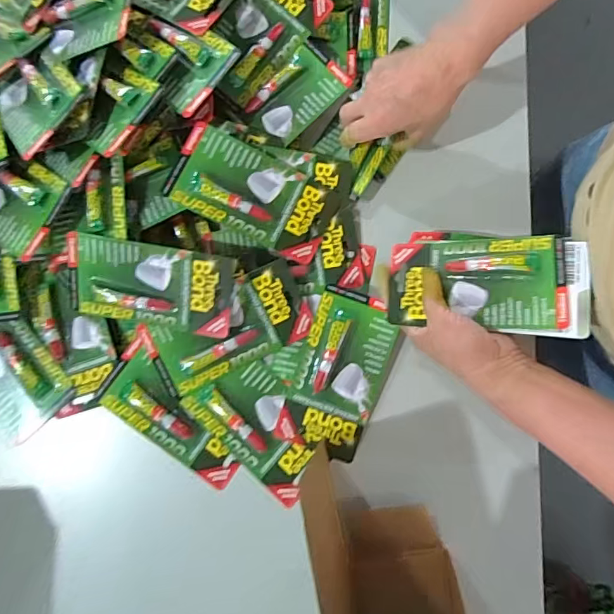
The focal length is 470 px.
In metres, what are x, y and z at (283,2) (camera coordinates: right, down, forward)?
(-0.027, -0.338, 0.488)

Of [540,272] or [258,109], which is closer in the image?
[540,272]

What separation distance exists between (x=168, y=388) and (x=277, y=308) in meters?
0.14

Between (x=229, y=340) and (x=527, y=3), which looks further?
(x=229, y=340)

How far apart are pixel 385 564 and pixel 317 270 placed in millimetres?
291

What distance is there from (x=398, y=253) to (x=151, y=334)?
0.27 meters

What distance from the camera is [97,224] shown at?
19.13 inches

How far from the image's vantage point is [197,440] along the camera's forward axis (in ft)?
1.69

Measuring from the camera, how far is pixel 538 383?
382 millimetres

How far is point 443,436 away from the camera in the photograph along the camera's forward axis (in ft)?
1.58

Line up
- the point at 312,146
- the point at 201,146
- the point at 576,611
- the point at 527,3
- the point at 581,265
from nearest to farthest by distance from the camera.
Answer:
the point at 527,3
the point at 581,265
the point at 201,146
the point at 312,146
the point at 576,611

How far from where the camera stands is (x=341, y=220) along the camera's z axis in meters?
0.50

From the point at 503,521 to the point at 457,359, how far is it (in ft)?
0.60

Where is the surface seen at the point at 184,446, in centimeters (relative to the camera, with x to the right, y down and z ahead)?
(-11.9, 13.6, 51.7)

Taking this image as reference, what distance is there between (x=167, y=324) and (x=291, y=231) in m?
0.15

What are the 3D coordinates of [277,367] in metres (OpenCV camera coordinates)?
(-0.028, 0.060, 0.512)

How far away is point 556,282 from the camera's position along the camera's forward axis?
0.39 meters

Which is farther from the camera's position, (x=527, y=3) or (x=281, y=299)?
(x=281, y=299)

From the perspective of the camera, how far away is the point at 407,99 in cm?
40.0

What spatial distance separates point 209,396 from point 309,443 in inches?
4.51

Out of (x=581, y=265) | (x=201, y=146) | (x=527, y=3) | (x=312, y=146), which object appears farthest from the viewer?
(x=312, y=146)

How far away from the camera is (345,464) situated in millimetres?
499

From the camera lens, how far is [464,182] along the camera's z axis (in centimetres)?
49.1
